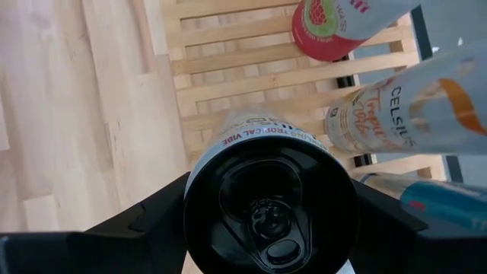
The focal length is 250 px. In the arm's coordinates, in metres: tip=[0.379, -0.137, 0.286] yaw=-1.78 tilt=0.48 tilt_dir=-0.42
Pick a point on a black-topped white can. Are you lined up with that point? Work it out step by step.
Black-topped white can: at (270, 201)
Going straight down, the gripper lands at: (265, 180)
Offset right in the picture: about -0.005 m, ignoring height (the point only appears right of the landing spot because of the viewpoint)
Offset up in the picture: about -0.005 m
Picture right, in the arm's axes = (cos(yaw), sin(yaw)) = (cos(-1.78), sin(-1.78)) = (-0.208, -0.978)
Picture up, in the arm's axes = (-sin(yaw), cos(yaw)) = (0.978, -0.208)
Move = offset right * picture right + offset up * picture up = -0.005 * (-0.208, -0.978) + (-0.005) * (0.978, -0.208) = (-0.004, 0.006) m
Target = tip + move = (0.379, -0.137) + (-0.004, 0.006) = (0.375, -0.131) m
Distance to move = sqrt((-0.004)^2 + 0.006^2) = 0.007 m
Lined up (within 0.02 m)? 0.007 < 0.02, so yes
